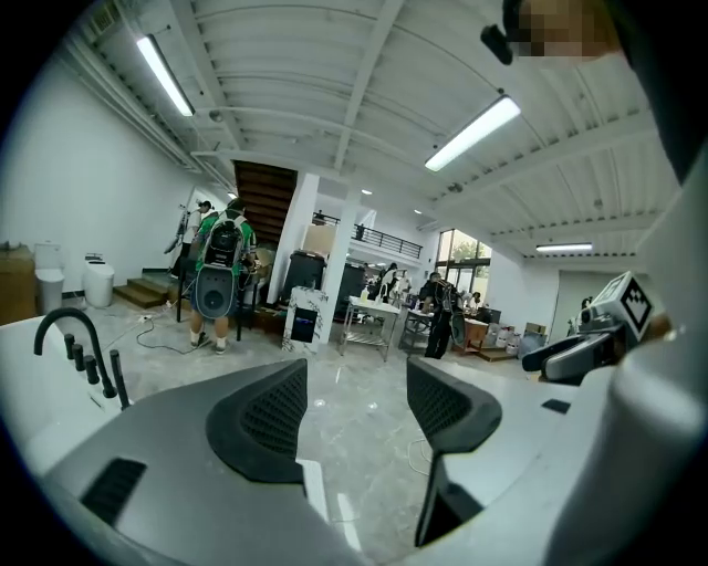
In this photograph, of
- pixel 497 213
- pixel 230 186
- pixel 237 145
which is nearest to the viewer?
pixel 237 145

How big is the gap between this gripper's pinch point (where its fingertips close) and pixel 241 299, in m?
2.199

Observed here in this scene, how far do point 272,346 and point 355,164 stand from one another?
297.5 centimetres

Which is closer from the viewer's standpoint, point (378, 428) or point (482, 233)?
point (378, 428)

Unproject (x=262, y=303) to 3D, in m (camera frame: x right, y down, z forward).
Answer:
(-1.598, 0.369, 2.497)

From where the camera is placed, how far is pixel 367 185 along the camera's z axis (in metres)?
2.536

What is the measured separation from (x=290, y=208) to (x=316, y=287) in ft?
4.572

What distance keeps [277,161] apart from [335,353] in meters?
3.113

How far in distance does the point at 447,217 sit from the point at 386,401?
10.837 ft

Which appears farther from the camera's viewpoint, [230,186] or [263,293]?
[230,186]

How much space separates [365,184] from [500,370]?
4191mm

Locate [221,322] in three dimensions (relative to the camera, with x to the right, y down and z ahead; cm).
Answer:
(-137.4, 41.1, 135.3)

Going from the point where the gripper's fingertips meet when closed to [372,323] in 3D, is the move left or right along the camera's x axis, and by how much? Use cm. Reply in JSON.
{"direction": "right", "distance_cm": 22.5}

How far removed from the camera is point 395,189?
267.5cm

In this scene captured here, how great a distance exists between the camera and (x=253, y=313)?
218.2cm

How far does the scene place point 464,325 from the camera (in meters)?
2.175

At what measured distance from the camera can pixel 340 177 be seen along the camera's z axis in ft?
7.977

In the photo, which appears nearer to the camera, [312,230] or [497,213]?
[497,213]

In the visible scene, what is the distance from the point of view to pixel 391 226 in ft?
16.476

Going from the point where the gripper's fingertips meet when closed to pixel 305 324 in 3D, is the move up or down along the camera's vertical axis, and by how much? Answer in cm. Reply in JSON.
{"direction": "down", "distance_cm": 48.6}

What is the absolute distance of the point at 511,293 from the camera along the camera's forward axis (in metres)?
3.703

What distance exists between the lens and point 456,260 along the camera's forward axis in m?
4.669

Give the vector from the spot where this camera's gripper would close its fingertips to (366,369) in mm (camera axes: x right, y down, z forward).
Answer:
(77, 1070, 1844)

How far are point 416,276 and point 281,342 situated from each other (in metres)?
4.191

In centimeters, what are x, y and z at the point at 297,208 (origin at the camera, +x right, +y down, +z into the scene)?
(-106.5, -123.4, 258.7)

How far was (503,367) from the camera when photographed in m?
2.504

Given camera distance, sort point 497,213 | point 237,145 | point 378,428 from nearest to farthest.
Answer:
1. point 378,428
2. point 237,145
3. point 497,213
